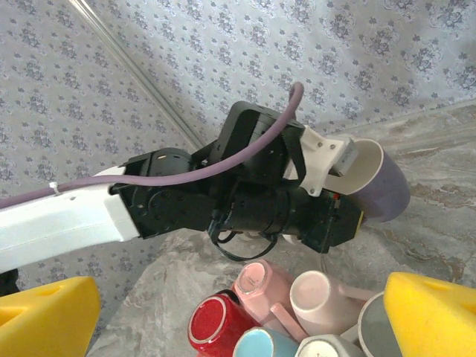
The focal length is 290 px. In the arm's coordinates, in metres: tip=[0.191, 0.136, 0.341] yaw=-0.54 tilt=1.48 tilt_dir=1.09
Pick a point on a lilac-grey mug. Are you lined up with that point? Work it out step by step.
Lilac-grey mug: pixel (374, 182)
Going straight down, the gripper lands: below the image
Gap right in the image ~ 0.070 m
Gap up in the image ~ 0.218 m
Image right, in the arm's axes = (cos(yaw), sin(yaw)) = (cos(-0.54), sin(-0.54)) = (0.858, -0.514)
Image up, in the arm's axes = (-sin(yaw), cos(yaw)) = (0.514, 0.858)
Move = gap right * image right + gap up * image up = 0.070 * (0.858, -0.514) + 0.218 * (0.514, 0.858) = (0.172, 0.151) m
Target = tip + move = (0.191, 0.136) + (0.172, 0.151) = (0.363, 0.287) m
Length of the move = sqrt(0.172**2 + 0.151**2) = 0.229 m
Lined up (within 0.02 m)? 0.229 >= 0.02, so no
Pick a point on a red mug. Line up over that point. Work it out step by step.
Red mug: pixel (219, 321)
Going straight down, the gripper lands: below the image
Gap right in the image ~ -0.202 m
Gap up in the image ~ 0.184 m
Image right, in the arm's axes = (cos(yaw), sin(yaw)) = (cos(-0.54), sin(-0.54)) = (0.858, -0.514)
Image up, in the arm's axes = (-sin(yaw), cos(yaw)) = (0.514, 0.858)
Move = gap right * image right + gap up * image up = -0.202 * (0.858, -0.514) + 0.184 * (0.514, 0.858) = (-0.079, 0.262) m
Target = tip + move = (0.191, 0.136) + (-0.079, 0.262) = (0.112, 0.398) m
Length of the move = sqrt((-0.079)**2 + 0.262**2) = 0.274 m
Lined up to begin with (within 0.02 m)? 0.274 >= 0.02, so no
